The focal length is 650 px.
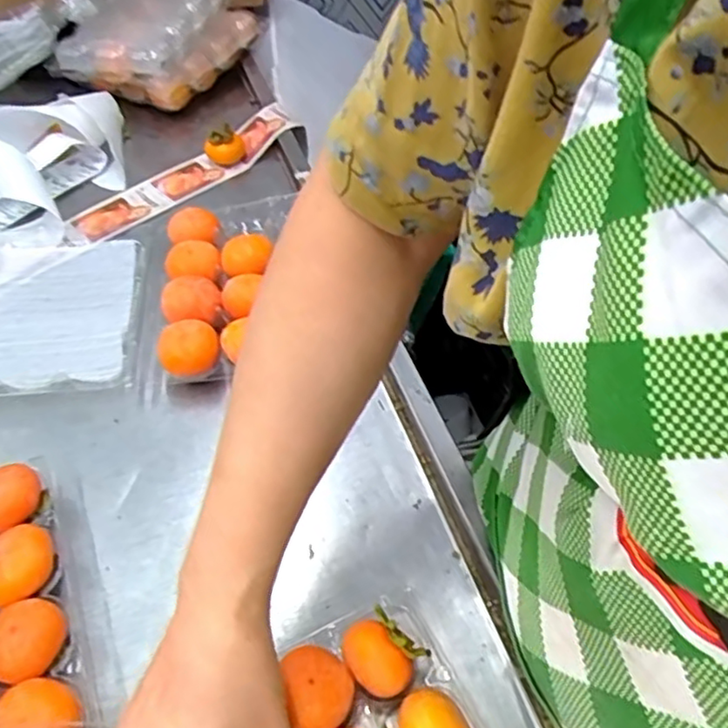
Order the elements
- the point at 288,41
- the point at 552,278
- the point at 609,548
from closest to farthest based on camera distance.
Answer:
the point at 552,278
the point at 609,548
the point at 288,41

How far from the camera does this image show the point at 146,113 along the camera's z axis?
32.31 inches

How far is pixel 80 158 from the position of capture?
75.7 cm

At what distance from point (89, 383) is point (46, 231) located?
0.715ft

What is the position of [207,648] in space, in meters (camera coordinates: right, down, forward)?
(-0.068, 0.124, 0.283)

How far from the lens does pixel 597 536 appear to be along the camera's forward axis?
0.832 feet

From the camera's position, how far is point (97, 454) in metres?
0.52

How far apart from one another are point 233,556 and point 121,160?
24.65 inches

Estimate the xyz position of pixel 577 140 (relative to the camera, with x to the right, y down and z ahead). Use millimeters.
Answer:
(67, -70, 203)

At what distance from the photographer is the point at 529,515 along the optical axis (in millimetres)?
328

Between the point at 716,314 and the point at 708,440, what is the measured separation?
0.03 m

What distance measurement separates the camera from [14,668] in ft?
1.26

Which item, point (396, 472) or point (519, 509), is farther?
point (396, 472)

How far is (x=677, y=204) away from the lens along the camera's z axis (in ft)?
0.51

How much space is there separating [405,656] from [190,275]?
1.229 ft

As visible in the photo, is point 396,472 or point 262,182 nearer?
point 396,472

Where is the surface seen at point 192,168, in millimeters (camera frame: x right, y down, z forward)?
(-202, -231, 765)

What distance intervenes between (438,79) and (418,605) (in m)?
0.33

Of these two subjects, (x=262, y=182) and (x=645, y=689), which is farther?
(x=262, y=182)

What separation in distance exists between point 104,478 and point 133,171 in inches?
17.55

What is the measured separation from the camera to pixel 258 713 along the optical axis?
0.29 meters

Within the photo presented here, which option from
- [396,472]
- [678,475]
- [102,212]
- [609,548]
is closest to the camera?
[678,475]

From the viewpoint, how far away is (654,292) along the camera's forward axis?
0.534 ft
